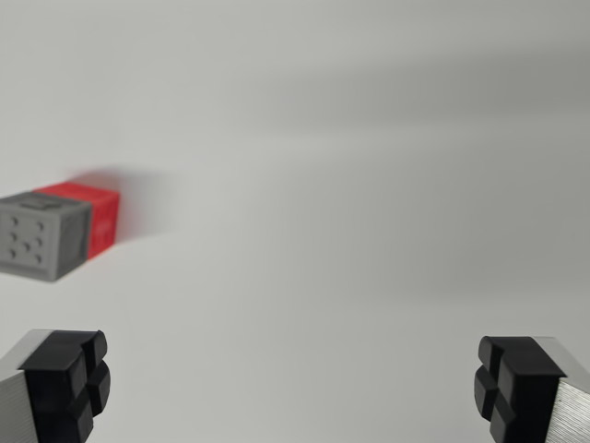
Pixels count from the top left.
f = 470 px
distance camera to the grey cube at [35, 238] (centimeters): 35.0
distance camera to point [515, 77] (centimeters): 42.0
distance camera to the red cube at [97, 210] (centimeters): 40.5
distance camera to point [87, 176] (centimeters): 44.5
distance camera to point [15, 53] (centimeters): 42.4
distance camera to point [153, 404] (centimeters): 49.1
